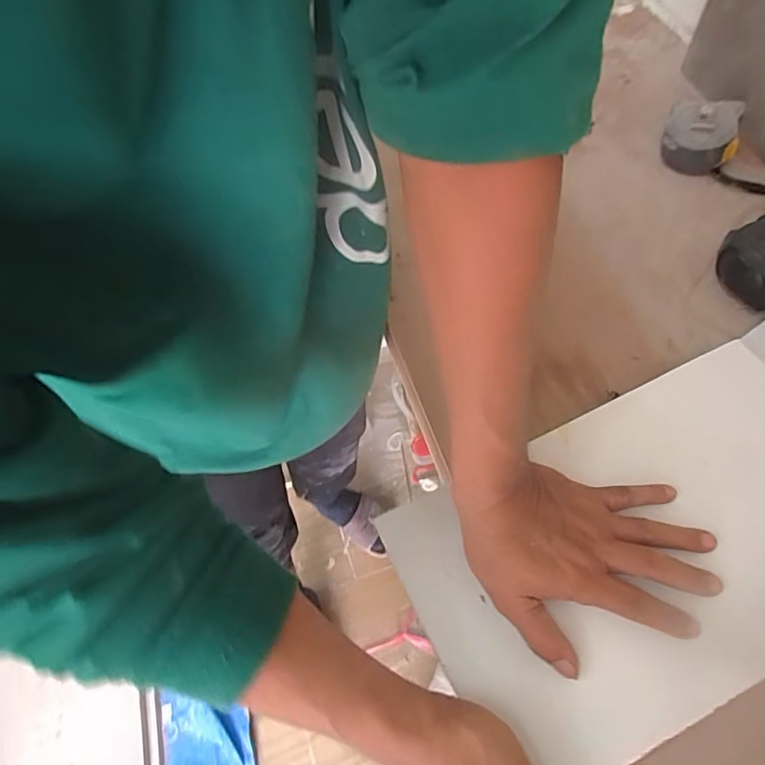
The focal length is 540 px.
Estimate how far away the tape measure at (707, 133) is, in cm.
56.0
